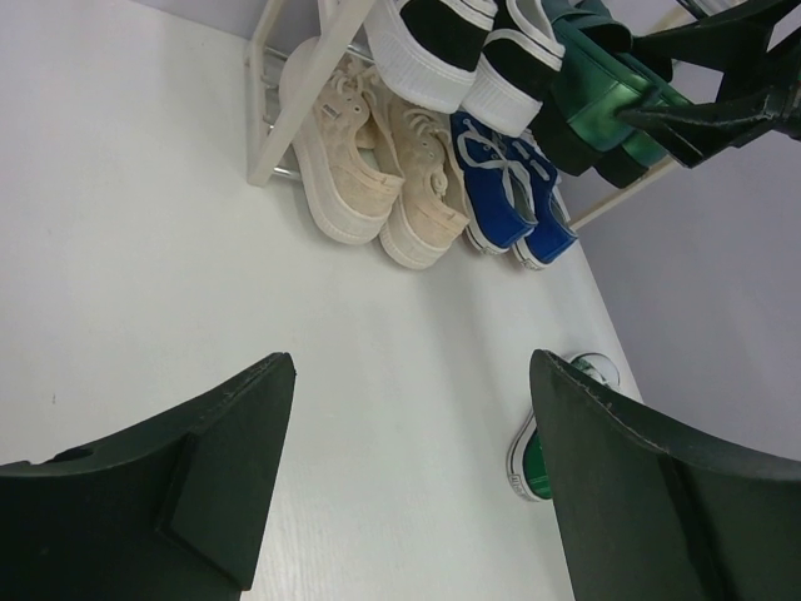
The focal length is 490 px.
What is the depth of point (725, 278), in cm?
71.9
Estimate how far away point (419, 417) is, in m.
0.503
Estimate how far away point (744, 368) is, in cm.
70.0
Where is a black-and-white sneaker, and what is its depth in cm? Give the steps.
Pixel: (427, 43)
Endpoints: (373, 56), (479, 56)
Apparent size = 479 - 373 = 106 px
Real size ≈ 8.0 cm
Distance = focal length × real size / apparent size = 490 × 8.0 / 106 = 37.0 cm
